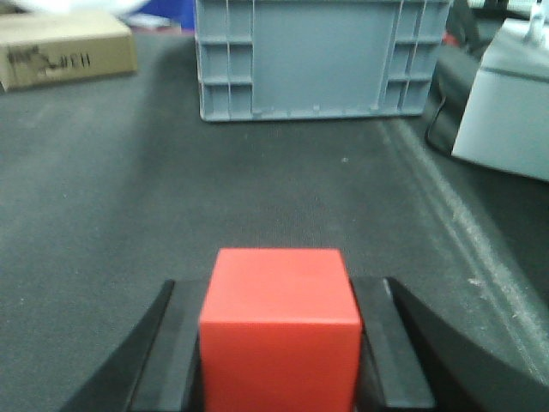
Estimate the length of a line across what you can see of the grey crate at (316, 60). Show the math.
Real span ~ 38.0 cm
Edges: (198, 60), (435, 60)
Span in pixels = 435 - 198 = 237 px
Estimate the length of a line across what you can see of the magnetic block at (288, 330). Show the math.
Real span ~ 3.5 cm
Edges: (200, 330), (360, 330)
Span in pixels = 360 - 200 = 160 px
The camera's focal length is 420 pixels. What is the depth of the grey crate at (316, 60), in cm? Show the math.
Distance from the camera = focal length * real span / span in pixels = 420 * 38.0 / 237 = 67.3 cm
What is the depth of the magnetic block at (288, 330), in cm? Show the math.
Distance from the camera = focal length * real span / span in pixels = 420 * 3.5 / 160 = 9.2 cm
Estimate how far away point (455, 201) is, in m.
0.54
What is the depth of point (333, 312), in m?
0.09
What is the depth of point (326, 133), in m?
0.69
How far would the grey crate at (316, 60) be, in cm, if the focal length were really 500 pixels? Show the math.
Distance from the camera = focal length * real span / span in pixels = 500 * 38.0 / 237 = 80.2 cm
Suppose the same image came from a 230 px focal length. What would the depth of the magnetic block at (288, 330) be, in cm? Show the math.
Distance from the camera = focal length * real span / span in pixels = 230 * 3.5 / 160 = 5.0 cm
